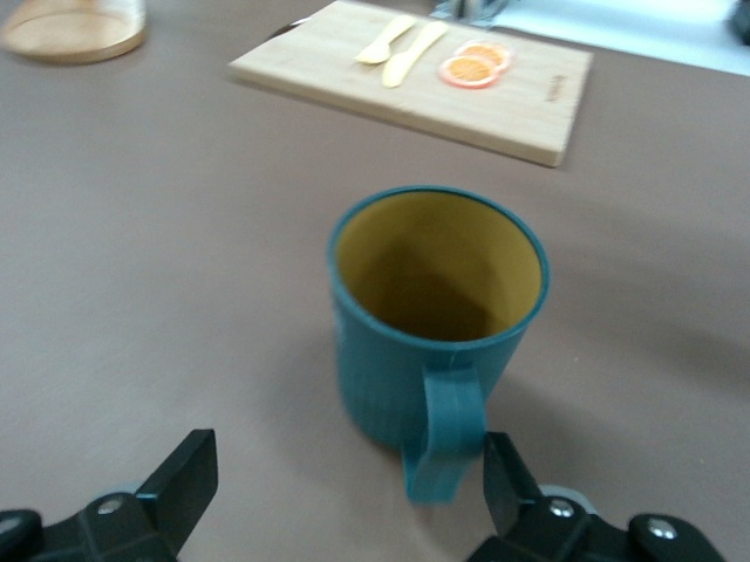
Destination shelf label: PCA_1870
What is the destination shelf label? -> PCA_1870
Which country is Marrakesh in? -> Morocco
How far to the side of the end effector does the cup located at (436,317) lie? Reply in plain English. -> Something like 40 mm to the right.
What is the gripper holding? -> Nothing, its jaws are open.
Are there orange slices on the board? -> Yes, there are orange slices on the board.
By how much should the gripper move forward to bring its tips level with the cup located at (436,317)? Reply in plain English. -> It's 72 mm.
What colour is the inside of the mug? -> The inside of the mug is yellow.
